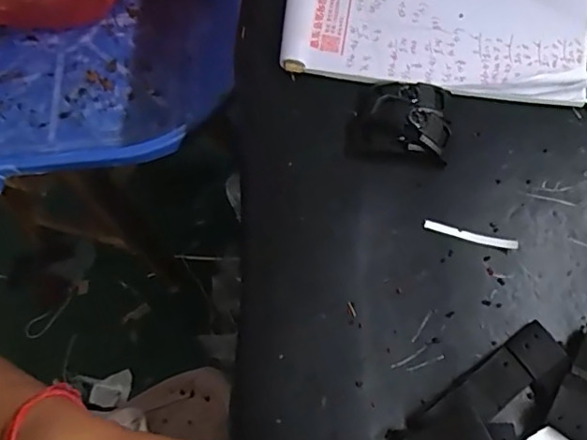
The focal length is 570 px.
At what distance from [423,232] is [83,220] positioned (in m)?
0.825

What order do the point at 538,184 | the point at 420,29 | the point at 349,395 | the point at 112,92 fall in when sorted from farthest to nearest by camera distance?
1. the point at 112,92
2. the point at 420,29
3. the point at 538,184
4. the point at 349,395

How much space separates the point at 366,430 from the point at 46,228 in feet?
3.156

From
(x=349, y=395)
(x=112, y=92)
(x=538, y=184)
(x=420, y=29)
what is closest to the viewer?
(x=349, y=395)

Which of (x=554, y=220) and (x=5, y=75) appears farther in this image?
(x=5, y=75)

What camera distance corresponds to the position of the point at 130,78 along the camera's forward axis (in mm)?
750

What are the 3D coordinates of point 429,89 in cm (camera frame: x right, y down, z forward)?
(9.6, -9.1, 38.3)

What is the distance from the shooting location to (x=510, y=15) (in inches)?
15.45

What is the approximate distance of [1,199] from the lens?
3.760 ft

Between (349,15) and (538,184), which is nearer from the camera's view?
(538,184)

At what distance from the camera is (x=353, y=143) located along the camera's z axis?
1.215 ft

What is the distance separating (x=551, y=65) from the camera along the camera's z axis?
0.380 metres

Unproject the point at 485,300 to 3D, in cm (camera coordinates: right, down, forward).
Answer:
(11.9, 4.9, 33.7)

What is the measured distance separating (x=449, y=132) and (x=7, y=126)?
1.929 ft

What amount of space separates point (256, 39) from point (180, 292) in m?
0.712

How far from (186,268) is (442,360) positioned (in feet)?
2.738

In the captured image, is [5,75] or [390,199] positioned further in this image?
[5,75]

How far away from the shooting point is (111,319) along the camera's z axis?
110.9cm

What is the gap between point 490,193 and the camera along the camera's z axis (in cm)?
36.1

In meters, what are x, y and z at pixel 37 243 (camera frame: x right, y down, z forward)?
(-0.479, 0.043, 1.154)

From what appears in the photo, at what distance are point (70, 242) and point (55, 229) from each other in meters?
0.040

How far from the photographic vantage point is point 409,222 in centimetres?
35.7

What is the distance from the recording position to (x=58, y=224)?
1.116 metres
